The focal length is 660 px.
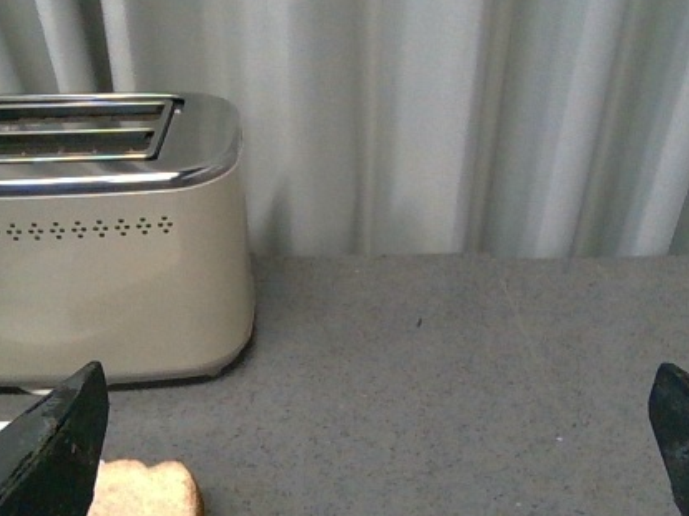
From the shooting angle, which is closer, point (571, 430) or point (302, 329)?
point (571, 430)

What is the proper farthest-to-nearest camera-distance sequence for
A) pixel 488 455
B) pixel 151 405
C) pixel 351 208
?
pixel 351 208 > pixel 151 405 > pixel 488 455

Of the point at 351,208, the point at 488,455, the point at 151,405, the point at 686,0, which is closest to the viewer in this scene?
the point at 488,455

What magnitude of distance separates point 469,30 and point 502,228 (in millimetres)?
223

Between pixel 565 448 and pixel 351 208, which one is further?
pixel 351 208

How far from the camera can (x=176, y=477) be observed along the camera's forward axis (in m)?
0.377

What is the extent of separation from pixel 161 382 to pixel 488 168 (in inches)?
14.50

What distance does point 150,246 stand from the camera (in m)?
0.418

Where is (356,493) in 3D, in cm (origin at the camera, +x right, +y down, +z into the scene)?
(0.7, 14.7, 42.0)

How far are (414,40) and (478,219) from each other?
20.1 centimetres

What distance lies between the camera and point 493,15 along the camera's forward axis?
55.6cm

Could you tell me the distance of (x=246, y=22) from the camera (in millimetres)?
565

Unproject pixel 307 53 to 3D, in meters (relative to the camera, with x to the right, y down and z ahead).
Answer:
(-0.031, -0.175, 0.559)

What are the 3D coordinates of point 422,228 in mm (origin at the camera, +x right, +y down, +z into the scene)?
(78, -30, 667)

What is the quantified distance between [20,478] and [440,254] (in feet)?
1.993

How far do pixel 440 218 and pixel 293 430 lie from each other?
27.8 centimetres

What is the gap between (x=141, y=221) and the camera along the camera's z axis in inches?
16.03

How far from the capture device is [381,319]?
572mm

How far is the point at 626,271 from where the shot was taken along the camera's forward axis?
64.5 centimetres

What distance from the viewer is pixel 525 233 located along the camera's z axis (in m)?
0.684

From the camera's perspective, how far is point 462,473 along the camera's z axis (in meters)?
0.436

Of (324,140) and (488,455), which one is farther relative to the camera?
(324,140)

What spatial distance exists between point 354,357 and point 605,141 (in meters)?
0.323
